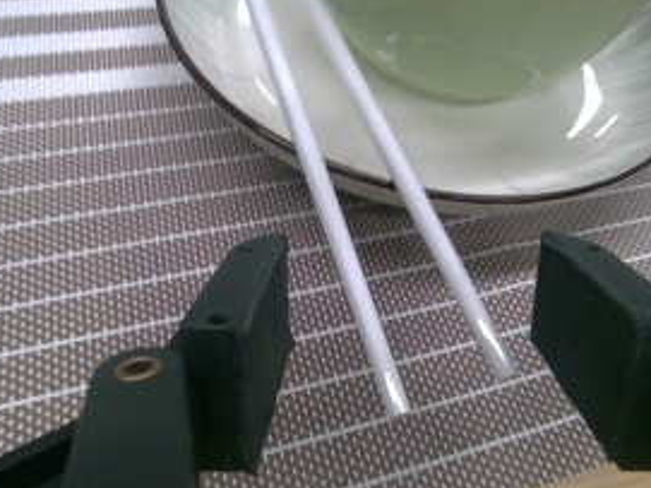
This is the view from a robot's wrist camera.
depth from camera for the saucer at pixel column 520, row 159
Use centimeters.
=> 16.4
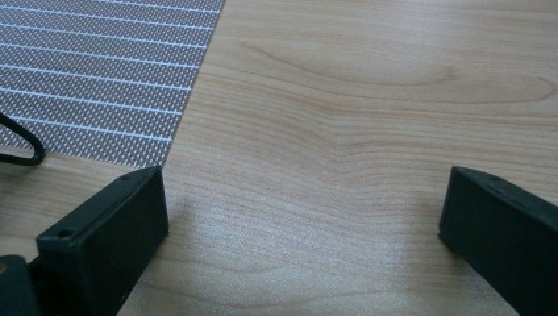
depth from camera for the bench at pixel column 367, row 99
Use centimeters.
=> 12.2
